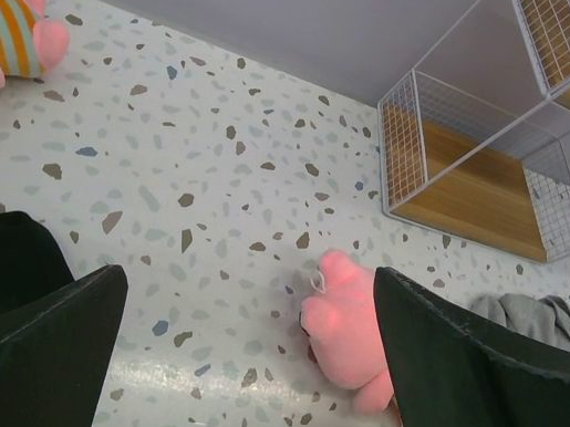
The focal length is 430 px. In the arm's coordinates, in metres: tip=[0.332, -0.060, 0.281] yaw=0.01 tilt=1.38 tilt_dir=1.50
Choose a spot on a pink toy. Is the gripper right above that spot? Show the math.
Pink toy: pixel (338, 316)
Where the gripper would land: (133, 381)
Error right in the image ≈ 0.158 m
Error up in the image ≈ 0.053 m
Image right, in the arm's axes = (cos(yaw), sin(yaw)) = (cos(0.01), sin(0.01)) = (1.000, 0.010)
Image up, in the arm's axes = (-sin(yaw), cos(yaw)) = (-0.010, 1.000)
Move = error right × image right + error up × image up = 0.158 × (1.000, 0.010) + 0.053 × (-0.010, 1.000) = (0.157, 0.055) m
Target = tip + move = (0.332, -0.060) + (0.157, 0.055) = (0.489, -0.005) m
Length of the move = √(0.157² + 0.055²) = 0.166 m
Lined up (within 0.02 m)? 0.166 ≥ 0.02, so no
